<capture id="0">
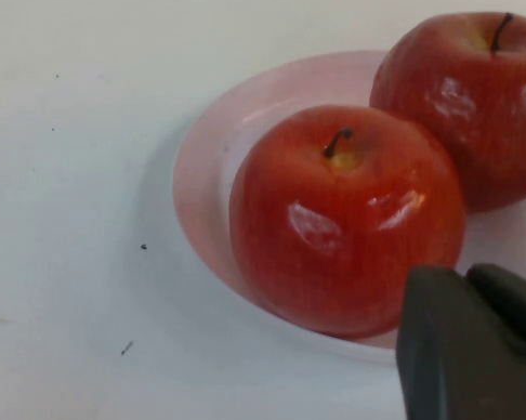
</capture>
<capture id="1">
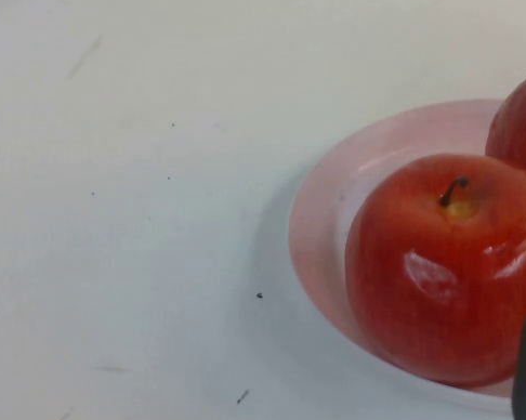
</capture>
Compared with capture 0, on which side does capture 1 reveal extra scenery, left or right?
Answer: left
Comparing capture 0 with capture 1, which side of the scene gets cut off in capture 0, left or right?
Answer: left
